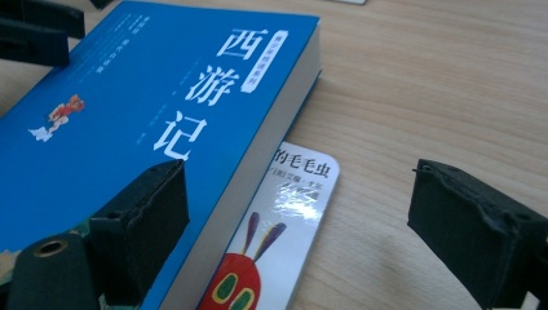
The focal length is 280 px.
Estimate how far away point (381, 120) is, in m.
0.17
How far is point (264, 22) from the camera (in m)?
0.17
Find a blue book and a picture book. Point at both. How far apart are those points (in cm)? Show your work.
Blue book: pixel (129, 116), depth ≈ 15.3 cm
Picture book: pixel (284, 218), depth ≈ 14.1 cm
Difference across the image ≈ 9.9 cm
Depth difference = 15.3 - 14.1 = 1.2 cm
Straight-line distance = sqrt(difference across the image^2 + depth difference^2) = sqrt(9.9^2 + 1.2^2) = 10.0 cm
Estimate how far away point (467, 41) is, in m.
0.18
